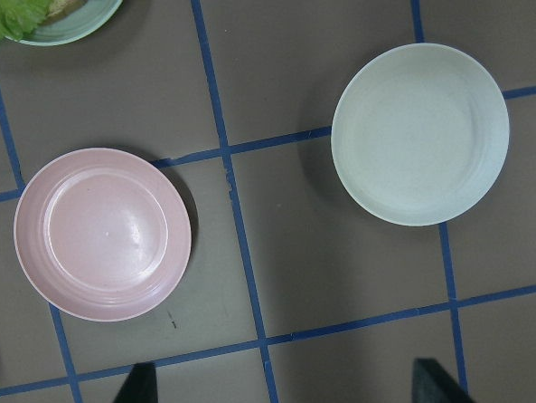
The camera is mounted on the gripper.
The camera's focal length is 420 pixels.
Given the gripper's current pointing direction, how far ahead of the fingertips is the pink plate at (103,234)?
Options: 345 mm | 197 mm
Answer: 345 mm
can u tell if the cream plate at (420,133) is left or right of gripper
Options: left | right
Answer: right
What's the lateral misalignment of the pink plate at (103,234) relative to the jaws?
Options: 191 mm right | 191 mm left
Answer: 191 mm left
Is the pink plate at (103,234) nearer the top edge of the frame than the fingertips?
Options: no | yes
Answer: yes
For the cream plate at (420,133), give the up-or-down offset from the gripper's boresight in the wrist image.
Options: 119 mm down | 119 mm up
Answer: 119 mm up
